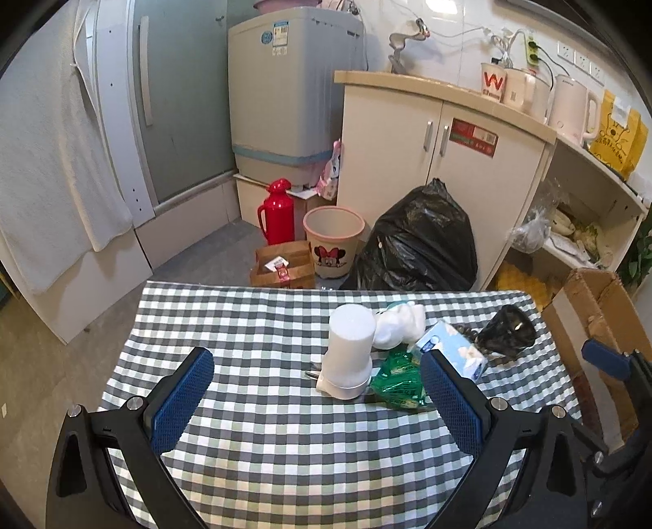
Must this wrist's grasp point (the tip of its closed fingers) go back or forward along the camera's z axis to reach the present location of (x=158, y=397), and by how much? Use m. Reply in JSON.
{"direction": "back", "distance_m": 0.063}

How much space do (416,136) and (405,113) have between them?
0.09 metres

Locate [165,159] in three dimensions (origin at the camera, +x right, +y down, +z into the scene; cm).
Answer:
(-65.7, -52.5, 86.1)

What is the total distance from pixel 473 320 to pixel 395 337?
0.448 feet

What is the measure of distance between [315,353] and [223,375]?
0.314 feet

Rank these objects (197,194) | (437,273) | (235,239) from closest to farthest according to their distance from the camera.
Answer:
(437,273), (197,194), (235,239)

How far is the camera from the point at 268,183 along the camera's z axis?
1053 mm

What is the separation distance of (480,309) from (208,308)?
0.35 metres

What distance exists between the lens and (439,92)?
51.1 cm

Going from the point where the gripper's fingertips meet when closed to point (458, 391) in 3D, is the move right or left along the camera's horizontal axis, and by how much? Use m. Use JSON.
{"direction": "right", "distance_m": 0.052}

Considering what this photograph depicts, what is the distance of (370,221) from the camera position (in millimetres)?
977

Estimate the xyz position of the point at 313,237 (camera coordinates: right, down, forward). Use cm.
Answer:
(-1.2, -15.4, 90.6)

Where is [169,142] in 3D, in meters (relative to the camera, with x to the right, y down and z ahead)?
(-0.634, -0.593, 0.830)

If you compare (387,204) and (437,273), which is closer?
(437,273)

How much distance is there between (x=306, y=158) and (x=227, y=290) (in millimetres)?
780

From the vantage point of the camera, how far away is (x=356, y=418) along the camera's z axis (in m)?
0.20

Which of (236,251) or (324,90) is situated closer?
(324,90)

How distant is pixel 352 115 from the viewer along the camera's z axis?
2.438ft

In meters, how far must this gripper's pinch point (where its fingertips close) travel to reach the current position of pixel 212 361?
0.05

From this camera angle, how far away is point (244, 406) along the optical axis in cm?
20.2

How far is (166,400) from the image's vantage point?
0.07m

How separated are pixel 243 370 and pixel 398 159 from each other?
2.621 ft

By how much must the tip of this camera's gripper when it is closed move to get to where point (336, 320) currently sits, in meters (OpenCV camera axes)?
(0.013, -0.007, 0.035)

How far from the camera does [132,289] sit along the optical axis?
96.8 centimetres

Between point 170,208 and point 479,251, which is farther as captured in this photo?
point 170,208

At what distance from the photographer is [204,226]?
3.957 feet

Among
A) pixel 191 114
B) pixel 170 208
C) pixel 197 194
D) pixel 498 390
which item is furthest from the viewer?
pixel 197 194
